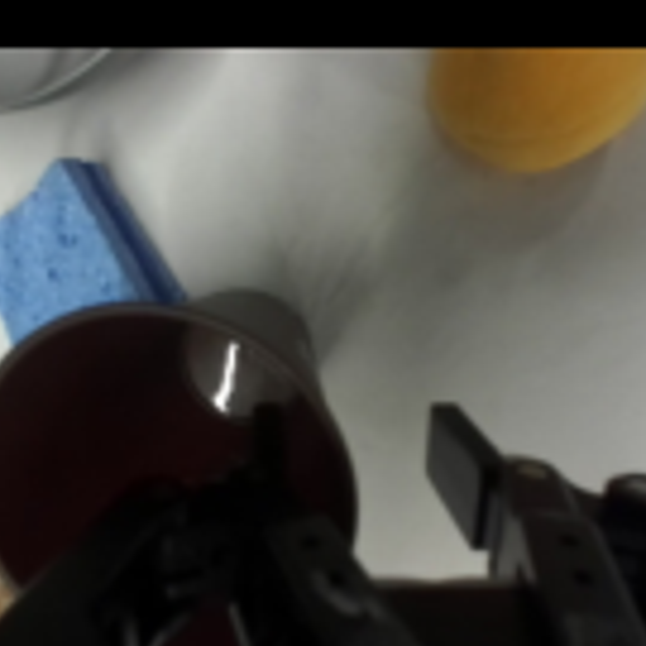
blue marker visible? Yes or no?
No.
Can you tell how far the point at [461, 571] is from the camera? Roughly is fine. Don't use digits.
Two hundred sixty-five millimetres.
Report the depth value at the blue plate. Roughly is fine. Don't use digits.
No blue plate visible.
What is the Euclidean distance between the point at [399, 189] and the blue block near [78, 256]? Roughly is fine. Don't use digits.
One hundred twenty-five millimetres.
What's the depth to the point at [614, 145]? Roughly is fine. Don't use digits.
Two hundred twenty-nine millimetres.
